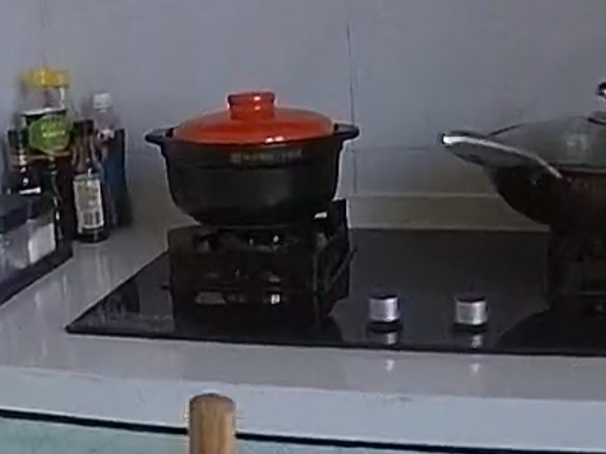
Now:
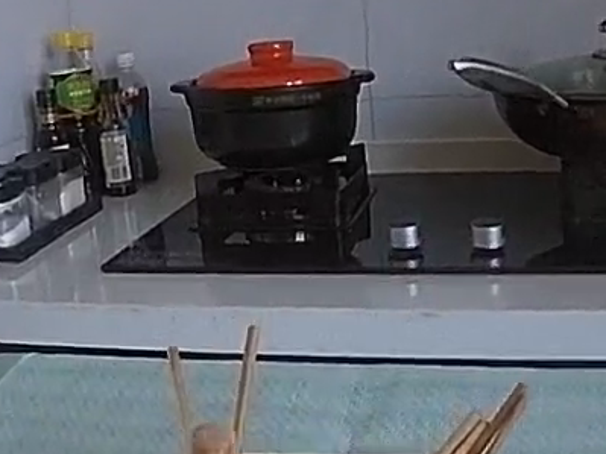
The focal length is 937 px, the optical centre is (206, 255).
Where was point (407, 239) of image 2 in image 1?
[386, 312]
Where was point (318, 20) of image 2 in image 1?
[302, 69]
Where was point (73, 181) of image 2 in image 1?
[43, 227]
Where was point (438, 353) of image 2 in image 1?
[413, 437]
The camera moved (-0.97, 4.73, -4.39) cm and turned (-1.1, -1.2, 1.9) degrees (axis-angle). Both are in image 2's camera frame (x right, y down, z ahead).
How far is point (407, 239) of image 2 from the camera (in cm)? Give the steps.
Same point in image 1: (386, 312)
Lens distortion: small
Without the rotation = (386, 312) rotated by (1.1, 1.2, -1.9) degrees = (408, 288)
Parallax in y = 288 - 239 = 49 px
Pixels from centre = 288 - 255 = 33 px
Depth = (focal length × move down - pixels from centre × move ahead) / parallax = (937 × 4.73 - 33 × (-4.39)) / 49 = (4432.01 - (-144.87)) / 49 = 4576.88 / 49 = 93.4 cm
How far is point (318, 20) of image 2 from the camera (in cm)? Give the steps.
Same point in image 1: (302, 69)
Lens distortion: too large to triangulate
Depth by eye ≈ 134.2 cm
